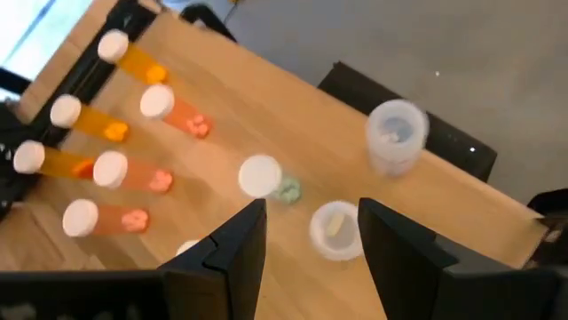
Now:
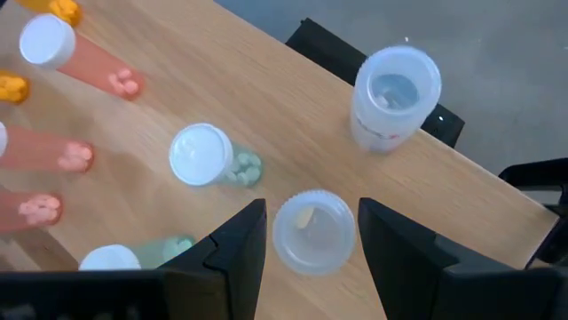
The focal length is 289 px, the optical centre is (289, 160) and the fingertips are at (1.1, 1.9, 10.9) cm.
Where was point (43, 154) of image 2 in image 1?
[139, 178]
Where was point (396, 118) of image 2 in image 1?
[398, 149]
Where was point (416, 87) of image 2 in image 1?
[409, 127]
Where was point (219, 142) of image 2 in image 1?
[273, 167]
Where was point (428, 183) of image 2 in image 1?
[435, 199]
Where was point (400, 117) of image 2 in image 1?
[402, 148]
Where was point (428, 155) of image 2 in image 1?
[436, 176]
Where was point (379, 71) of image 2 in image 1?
[382, 117]
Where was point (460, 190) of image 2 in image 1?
[462, 205]
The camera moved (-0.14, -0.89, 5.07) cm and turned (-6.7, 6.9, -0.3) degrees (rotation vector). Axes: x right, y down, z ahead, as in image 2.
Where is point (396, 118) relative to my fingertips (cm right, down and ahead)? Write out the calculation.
Same point in image 1: (398, 149)
Lens distortion: small
With the camera's turn undone = (398, 149) rotated by (6.7, -6.9, 0.3) degrees = (361, 116)
Disparity in x = 361 - 396 = -35 px
Pixels from centre = 361 - 289 = 72 px
Depth = (focal length * move right - pixels from centre * move ahead) / disparity = (289 * (-0.14) - 72 * 5.07) / (-35) = (-40.46 - 365.04) / (-35) = -405.5 / (-35) = 11.6 cm
Right of the camera = (x - centre x) * depth / focal length = (396 - 289) * 11.6 / 289 = 4.3 cm
Down from the camera = (y - centre y) * depth / focal length = (118 - 160) * 11.6 / 289 = -1.7 cm
From the fingertips = (right, down, depth) - fingertips = (4.3, -1.7, 11.6) - (1.1, 1.9, 10.9) = (3.2, -3.6, 0.7) cm
Would closing now pinch that exact spot? no
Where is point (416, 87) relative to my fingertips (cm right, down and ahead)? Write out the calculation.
Same point in image 1: (409, 127)
Lens distortion: small
With the camera's turn undone = (409, 127) rotated by (6.7, -6.9, 0.3) degrees = (372, 95)
Disparity in x = 372 - 416 = -44 px
Pixels from centre = 372 - 289 = 83 px
Depth = (focal length * move right - pixels from centre * move ahead) / disparity = (289 * (-0.14) - 83 * 5.07) / (-44) = (-40.46 - 420.81) / (-44) = -461.27 / (-44) = 10.5 cm
Right of the camera = (x - centre x) * depth / focal length = (416 - 289) * 10.5 / 289 = 4.6 cm
Down from the camera = (y - centre y) * depth / focal length = (87 - 160) * 10.5 / 289 = -2.7 cm
From the fingertips = (right, down, depth) - fingertips = (4.6, -2.7, 10.5) - (1.1, 1.9, 10.9) = (3.5, -4.6, -0.4) cm
Would closing now pinch that exact spot? no
